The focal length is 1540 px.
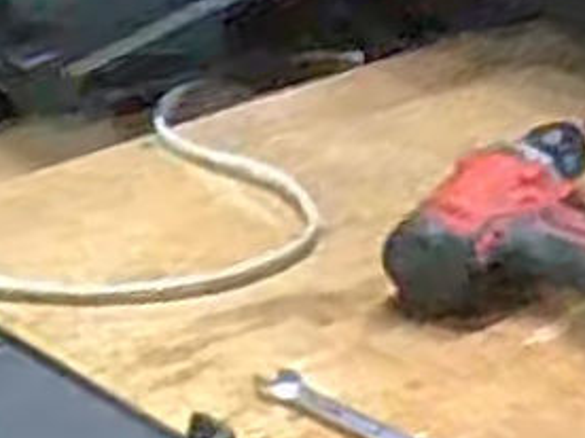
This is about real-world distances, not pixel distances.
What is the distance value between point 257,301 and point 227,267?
3.6cm

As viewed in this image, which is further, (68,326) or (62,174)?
(62,174)

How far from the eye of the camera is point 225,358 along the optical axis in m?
0.695

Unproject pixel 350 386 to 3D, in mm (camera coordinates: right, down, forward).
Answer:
(26, 73, 673)

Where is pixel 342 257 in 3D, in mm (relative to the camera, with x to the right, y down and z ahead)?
(25, 19, 779)

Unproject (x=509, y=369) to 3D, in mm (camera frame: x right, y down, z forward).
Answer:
(97, 68, 685)

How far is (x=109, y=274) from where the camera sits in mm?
768

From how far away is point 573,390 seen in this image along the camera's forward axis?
0.666 m

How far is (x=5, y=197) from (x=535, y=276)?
0.317 m

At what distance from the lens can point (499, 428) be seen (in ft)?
2.111

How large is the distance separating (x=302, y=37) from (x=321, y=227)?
29.2 cm

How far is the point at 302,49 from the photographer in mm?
1072

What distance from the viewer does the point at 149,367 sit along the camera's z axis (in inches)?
27.37

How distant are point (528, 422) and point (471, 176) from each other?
14.9 centimetres

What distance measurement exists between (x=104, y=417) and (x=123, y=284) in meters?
0.155

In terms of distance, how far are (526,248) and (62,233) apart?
25.0 cm

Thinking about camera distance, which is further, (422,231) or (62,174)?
(62,174)

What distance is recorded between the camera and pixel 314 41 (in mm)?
1072

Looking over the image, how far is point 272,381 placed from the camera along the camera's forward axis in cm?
67.1

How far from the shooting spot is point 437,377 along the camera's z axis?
67.9 centimetres
